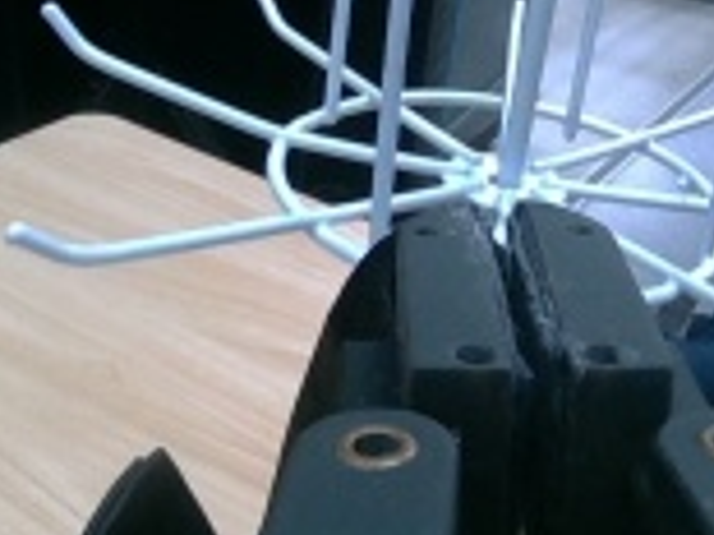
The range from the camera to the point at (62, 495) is 39.9 cm.
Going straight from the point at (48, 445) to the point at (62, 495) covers 3.0 cm.
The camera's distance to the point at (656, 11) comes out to 293.0 cm.
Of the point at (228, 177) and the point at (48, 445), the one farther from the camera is the point at (228, 177).
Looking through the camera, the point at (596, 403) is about 7.6 cm away.
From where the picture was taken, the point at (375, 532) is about 6.2 cm away.
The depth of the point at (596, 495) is 7.8 cm.
